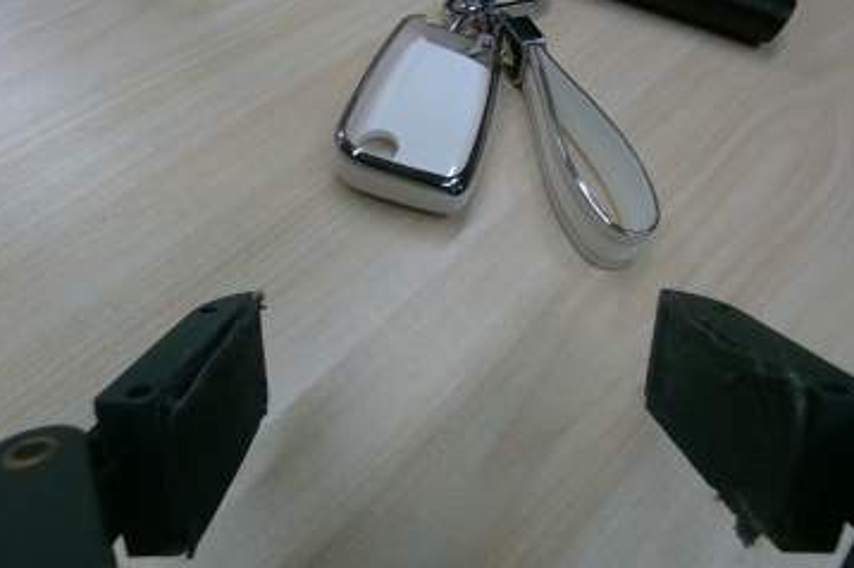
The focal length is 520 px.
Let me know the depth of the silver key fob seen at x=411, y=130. 5.8 inches
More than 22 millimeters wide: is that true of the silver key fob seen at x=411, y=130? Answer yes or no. yes
